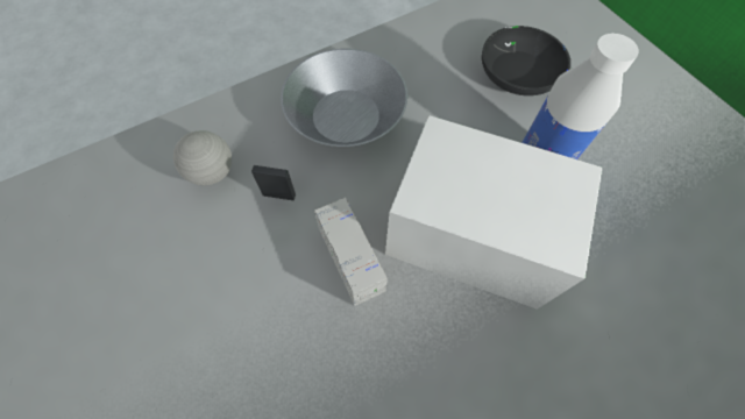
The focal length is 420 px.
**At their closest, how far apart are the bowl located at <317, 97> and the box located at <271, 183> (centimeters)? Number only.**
4.6

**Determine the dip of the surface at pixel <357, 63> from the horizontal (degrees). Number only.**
51

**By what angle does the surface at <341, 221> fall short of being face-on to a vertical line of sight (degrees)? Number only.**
0

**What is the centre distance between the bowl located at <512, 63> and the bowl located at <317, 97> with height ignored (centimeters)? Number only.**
22.5

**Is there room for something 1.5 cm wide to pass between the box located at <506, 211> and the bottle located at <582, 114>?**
yes

